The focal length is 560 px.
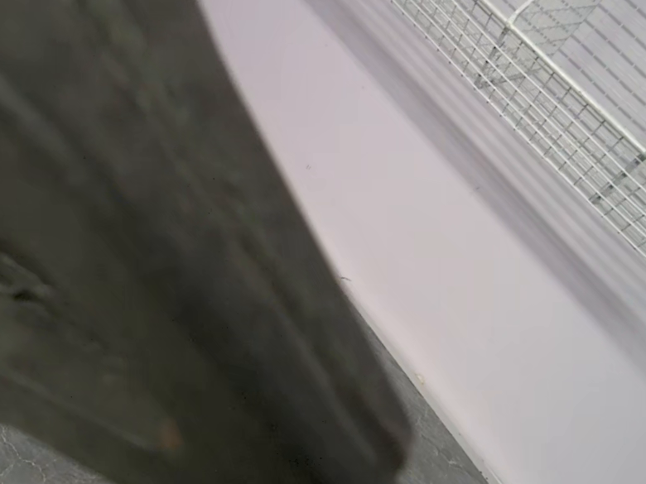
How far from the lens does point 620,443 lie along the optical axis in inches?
21.78

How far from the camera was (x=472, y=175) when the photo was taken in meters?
0.594

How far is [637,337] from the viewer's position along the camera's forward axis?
537 mm

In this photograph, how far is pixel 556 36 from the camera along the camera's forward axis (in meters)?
0.522

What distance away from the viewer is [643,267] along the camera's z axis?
1.738ft

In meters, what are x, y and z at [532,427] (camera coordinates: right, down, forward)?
(0.201, 0.176, 0.592)

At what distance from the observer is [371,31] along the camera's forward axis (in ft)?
2.069

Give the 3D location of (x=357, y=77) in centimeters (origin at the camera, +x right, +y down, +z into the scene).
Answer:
(2.9, -16.3, 64.5)

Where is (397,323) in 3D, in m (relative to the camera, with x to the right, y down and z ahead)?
(0.079, 0.090, 0.657)

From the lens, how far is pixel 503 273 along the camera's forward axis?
58.9 cm

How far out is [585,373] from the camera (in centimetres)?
56.1

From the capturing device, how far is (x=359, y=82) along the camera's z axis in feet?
2.115
